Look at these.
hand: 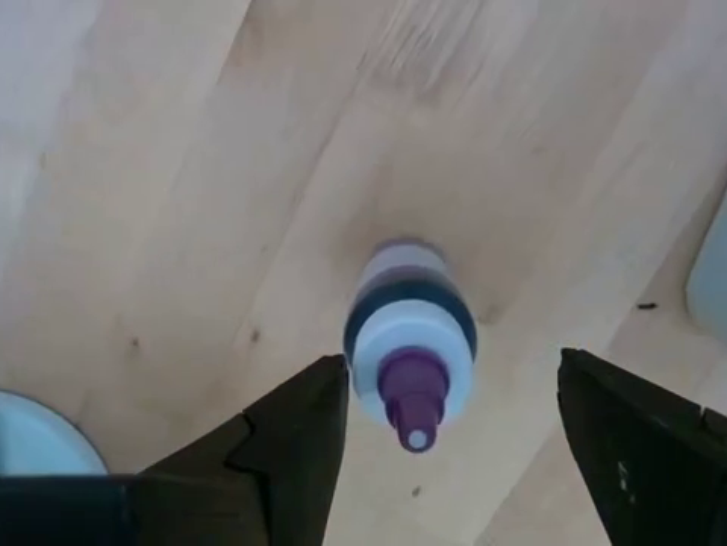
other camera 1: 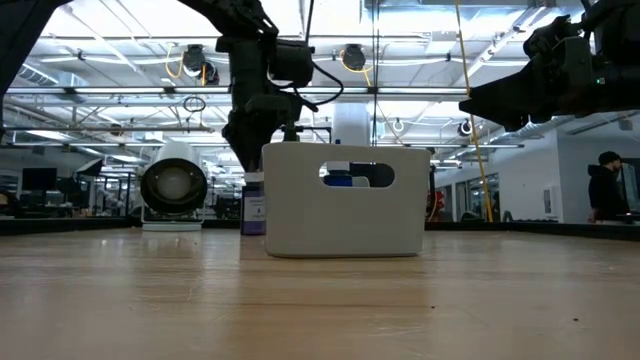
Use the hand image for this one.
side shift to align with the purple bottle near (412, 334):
left 0.8 centimetres
